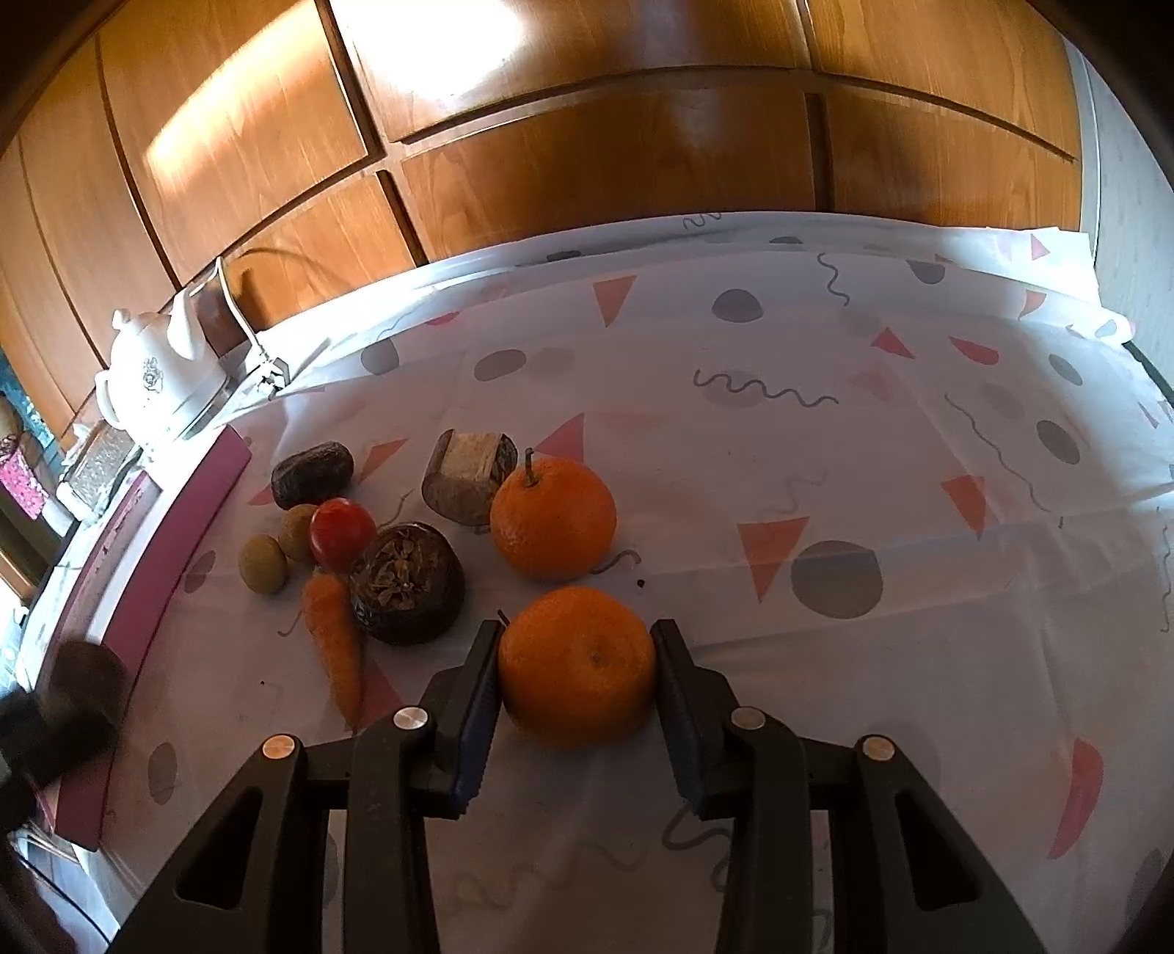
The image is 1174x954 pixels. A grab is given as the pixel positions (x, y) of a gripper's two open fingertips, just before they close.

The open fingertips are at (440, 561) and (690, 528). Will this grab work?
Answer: No

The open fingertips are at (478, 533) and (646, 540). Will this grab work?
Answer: Yes

